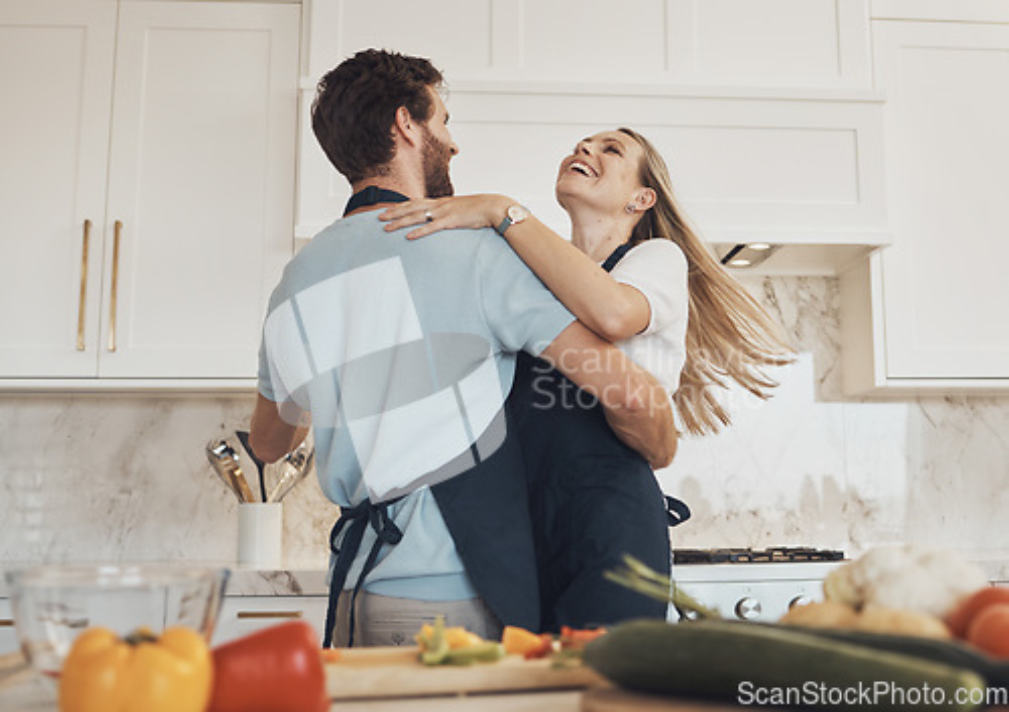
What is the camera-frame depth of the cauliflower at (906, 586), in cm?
66.8
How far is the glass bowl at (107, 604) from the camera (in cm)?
62.5
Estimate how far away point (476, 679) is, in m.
0.731
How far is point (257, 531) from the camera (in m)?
2.645
